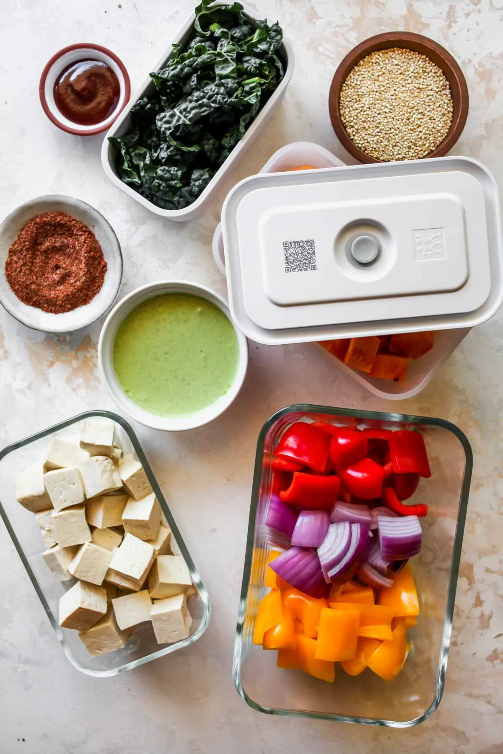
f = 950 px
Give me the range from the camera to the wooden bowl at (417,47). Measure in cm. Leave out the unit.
70.1
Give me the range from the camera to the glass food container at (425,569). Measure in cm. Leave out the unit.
66.8
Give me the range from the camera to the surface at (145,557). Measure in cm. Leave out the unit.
68.7
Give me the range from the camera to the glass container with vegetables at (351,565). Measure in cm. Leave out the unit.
63.7
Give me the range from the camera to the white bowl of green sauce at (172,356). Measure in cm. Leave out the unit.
71.8
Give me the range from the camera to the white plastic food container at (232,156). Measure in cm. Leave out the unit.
68.7
